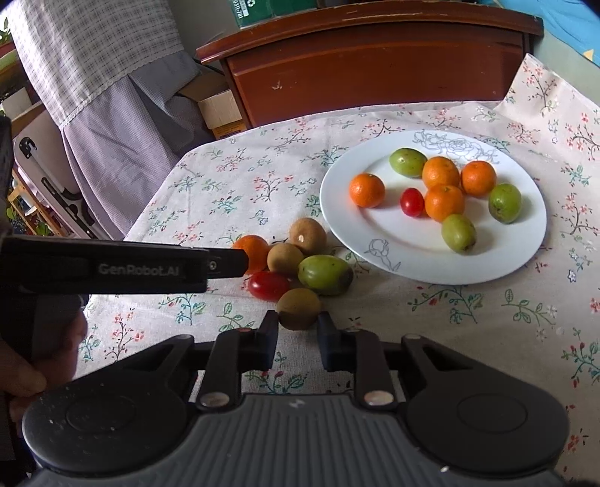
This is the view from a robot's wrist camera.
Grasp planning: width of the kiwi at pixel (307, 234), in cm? 3.0
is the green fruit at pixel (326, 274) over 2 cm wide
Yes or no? Yes.
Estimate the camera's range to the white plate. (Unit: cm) 18.6
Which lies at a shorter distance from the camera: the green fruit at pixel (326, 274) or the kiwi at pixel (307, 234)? green fruit
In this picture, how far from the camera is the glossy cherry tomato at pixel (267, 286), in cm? 18.6
